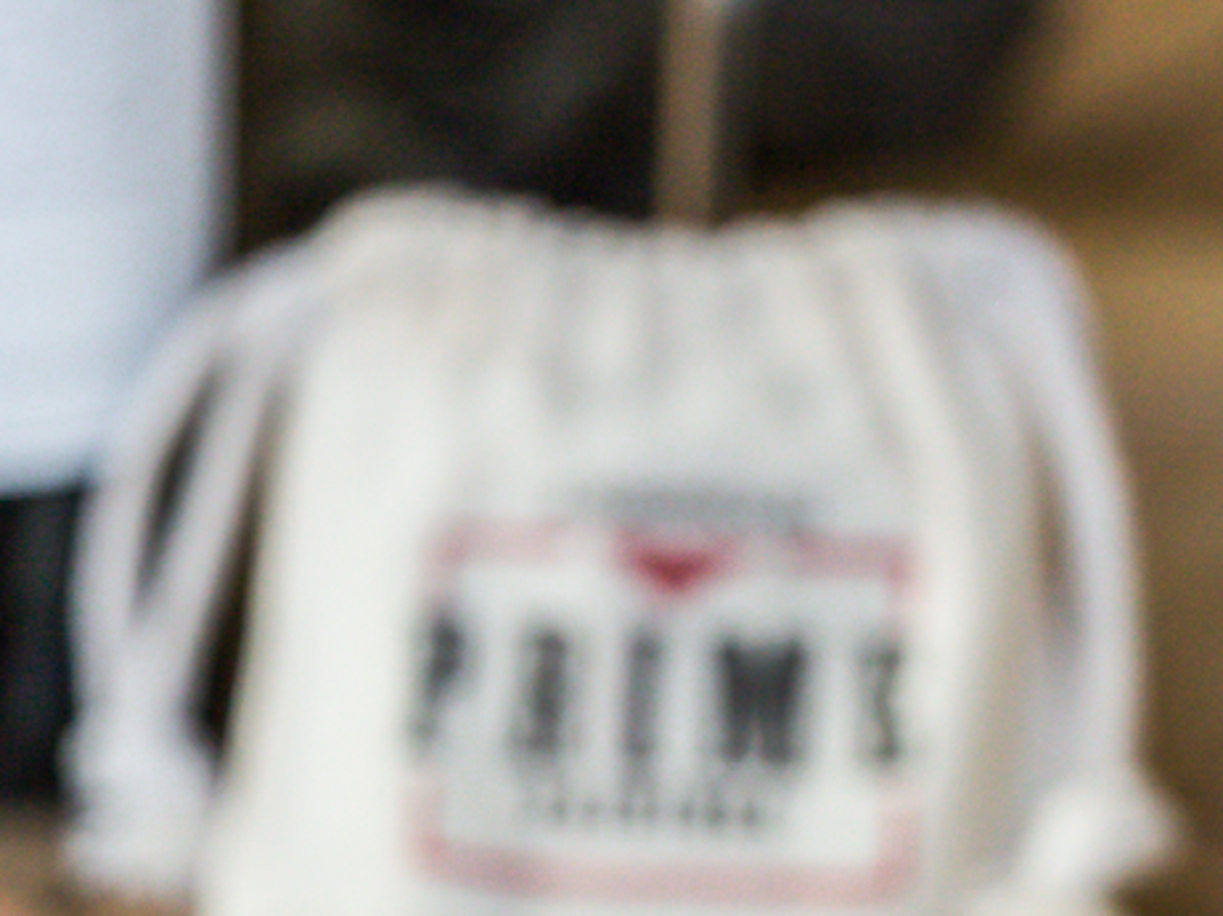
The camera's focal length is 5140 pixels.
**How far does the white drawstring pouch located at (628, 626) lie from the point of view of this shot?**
~535 mm

